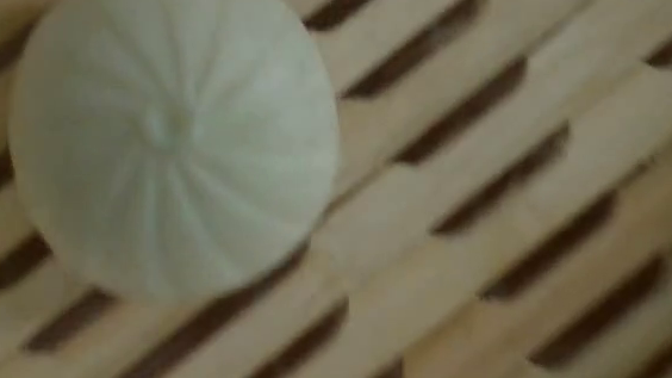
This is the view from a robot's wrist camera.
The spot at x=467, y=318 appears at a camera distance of 7.7 in.
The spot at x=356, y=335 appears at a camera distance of 7.5 in.
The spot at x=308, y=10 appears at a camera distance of 7.5 in.
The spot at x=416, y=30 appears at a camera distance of 7.6 in.
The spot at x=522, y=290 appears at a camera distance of 7.7 in.
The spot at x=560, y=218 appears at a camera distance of 7.8 in.
